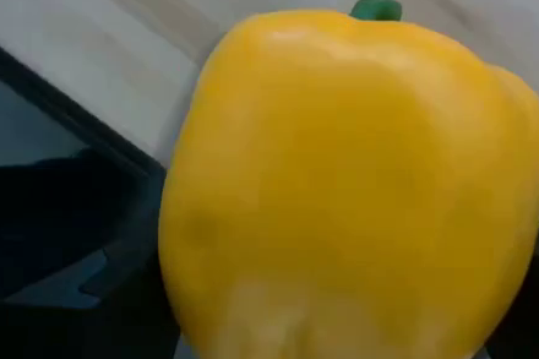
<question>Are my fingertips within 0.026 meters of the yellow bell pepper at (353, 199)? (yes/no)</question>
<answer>no</answer>
